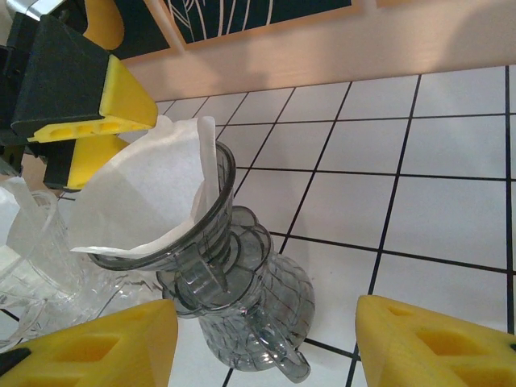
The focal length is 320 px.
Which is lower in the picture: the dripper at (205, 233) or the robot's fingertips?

The robot's fingertips

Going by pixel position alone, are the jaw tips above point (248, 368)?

Yes

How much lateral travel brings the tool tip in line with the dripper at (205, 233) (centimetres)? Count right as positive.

-3

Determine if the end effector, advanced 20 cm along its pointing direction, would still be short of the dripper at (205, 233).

No

